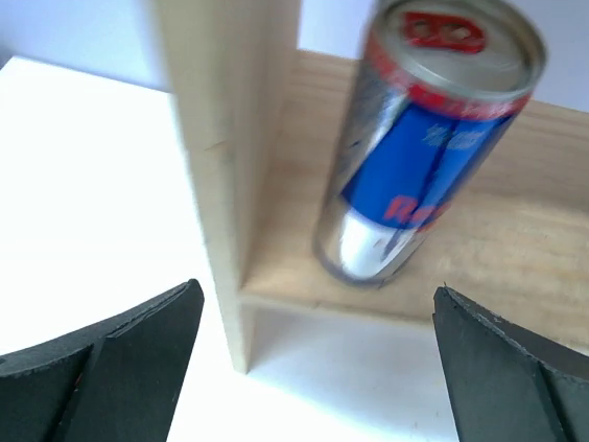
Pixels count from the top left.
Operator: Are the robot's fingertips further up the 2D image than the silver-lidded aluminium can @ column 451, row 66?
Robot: no
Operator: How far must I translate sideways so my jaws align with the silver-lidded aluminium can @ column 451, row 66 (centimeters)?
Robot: 4.0 centimeters right
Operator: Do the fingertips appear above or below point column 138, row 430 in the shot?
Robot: above
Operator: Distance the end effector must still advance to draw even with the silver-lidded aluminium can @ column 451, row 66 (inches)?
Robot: about 1.3 inches
